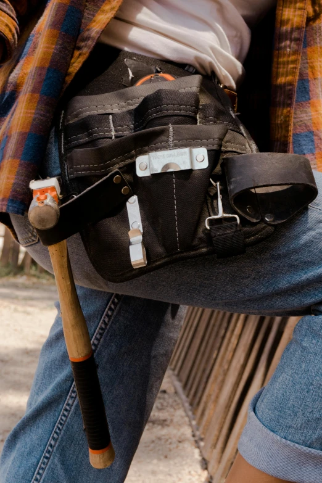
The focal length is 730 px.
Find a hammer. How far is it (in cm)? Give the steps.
Pixel: (73, 328)
Opposite edges: (41, 180), (105, 466)
Size in the image = √((105 − 41)² + (466 − 180)²) = 293 px
Real size ≈ 32.7 cm
Distance = focal length × real size / size in the image = 730 × 32.7 / 293 = 81.5 cm
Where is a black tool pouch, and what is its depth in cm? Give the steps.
Pixel: (169, 179)
Opposite edges: (63, 174), (314, 184)
Size in the image = √((314 − 63)² + (184 − 174)²) = 251 px
Real size ≈ 26.2 cm
Distance = focal length × real size / size in the image = 730 × 26.2 / 251 = 76.2 cm
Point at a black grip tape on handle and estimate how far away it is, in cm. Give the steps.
Pixel: (91, 403)
Opposite edges: (82, 361), (100, 449)
Size in the image = √((100 − 82)² + (449 − 361)²) = 90 px
Real size ≈ 10.1 cm
Distance = focal length × real size / size in the image = 730 × 10.1 / 90 = 81.9 cm
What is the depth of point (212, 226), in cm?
74.6
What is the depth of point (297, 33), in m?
0.871
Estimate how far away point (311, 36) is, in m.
0.923
